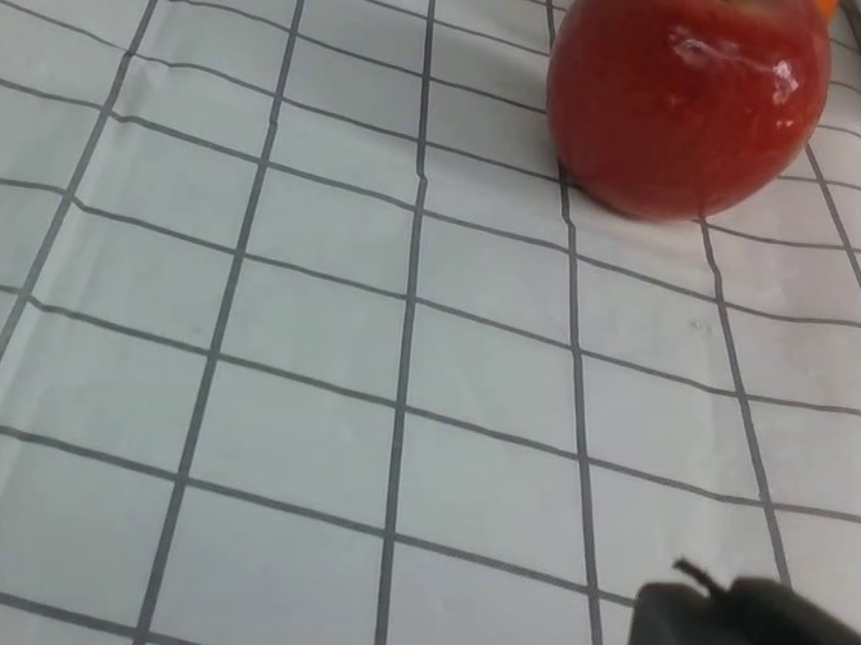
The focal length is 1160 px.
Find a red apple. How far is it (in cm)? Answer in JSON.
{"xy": [688, 81], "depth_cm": 32.0}
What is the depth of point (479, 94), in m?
0.402
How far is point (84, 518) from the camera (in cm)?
22.9
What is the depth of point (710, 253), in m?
0.364
